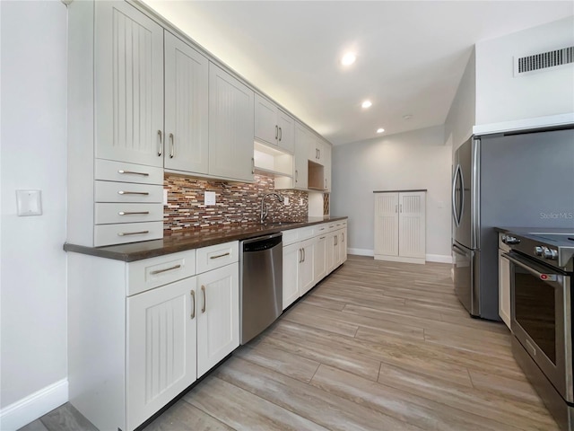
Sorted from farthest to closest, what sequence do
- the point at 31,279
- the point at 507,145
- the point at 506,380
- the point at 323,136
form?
the point at 323,136 → the point at 507,145 → the point at 506,380 → the point at 31,279

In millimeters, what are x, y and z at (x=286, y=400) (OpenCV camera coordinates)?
(-3, 1052, 1346)

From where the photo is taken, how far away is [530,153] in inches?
81.0

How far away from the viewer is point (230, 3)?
1685mm

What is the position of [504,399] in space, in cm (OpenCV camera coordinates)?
(124, 104, 134)

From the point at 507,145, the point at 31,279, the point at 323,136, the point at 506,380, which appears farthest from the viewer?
the point at 323,136

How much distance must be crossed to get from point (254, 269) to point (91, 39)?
164 centimetres

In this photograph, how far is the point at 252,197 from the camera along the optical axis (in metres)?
2.90

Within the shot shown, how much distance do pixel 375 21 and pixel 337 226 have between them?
2.62m

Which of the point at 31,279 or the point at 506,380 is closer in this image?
the point at 31,279

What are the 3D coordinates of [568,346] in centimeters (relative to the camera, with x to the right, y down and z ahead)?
(133, 62, 112)

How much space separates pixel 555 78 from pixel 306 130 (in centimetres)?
257

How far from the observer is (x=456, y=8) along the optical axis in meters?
1.84

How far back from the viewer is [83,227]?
125 cm

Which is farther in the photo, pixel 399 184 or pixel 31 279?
pixel 399 184

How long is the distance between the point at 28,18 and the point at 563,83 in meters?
3.80

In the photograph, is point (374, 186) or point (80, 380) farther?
point (374, 186)

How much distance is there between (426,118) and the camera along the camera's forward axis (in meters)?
4.13

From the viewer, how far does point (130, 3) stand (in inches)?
52.8

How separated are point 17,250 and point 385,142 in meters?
5.53

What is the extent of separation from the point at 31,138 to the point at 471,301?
359cm

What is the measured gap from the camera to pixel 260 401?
133 centimetres

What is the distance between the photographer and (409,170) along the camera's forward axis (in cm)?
488
